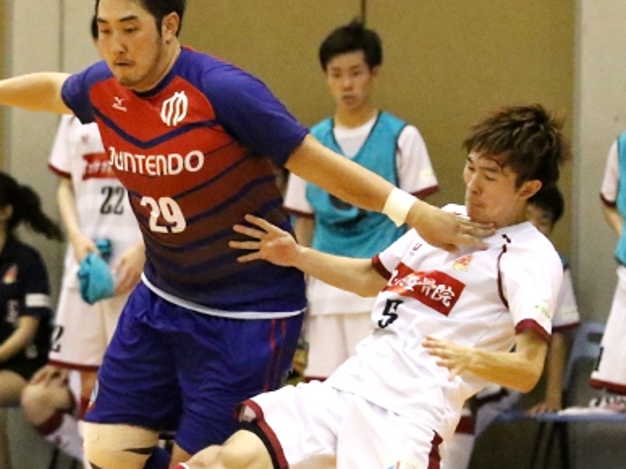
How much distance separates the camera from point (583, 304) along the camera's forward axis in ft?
64.2

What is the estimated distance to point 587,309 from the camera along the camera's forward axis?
1955 cm

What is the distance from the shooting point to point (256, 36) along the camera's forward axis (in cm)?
2144

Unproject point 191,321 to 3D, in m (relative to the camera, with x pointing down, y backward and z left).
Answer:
(0.24, -10.06, 0.34)

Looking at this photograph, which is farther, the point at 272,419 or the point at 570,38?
the point at 570,38

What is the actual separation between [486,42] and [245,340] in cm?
1087

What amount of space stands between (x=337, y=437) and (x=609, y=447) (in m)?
9.91

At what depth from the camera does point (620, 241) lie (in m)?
17.7

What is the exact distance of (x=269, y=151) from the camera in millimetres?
9680

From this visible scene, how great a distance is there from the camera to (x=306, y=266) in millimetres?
9923

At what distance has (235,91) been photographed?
9679 mm

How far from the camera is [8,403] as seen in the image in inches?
800

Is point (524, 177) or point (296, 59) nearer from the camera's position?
point (524, 177)

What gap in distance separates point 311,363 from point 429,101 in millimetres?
3061

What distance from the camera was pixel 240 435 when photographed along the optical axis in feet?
30.9

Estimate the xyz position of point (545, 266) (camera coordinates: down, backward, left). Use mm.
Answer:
(84, -9638, -618)

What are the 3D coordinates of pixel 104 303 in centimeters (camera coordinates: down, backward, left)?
(35, -1862, 107)

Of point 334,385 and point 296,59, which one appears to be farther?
point 296,59

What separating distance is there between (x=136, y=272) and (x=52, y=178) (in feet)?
10.5

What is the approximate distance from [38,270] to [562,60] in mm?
3181

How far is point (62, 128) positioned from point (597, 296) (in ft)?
9.87
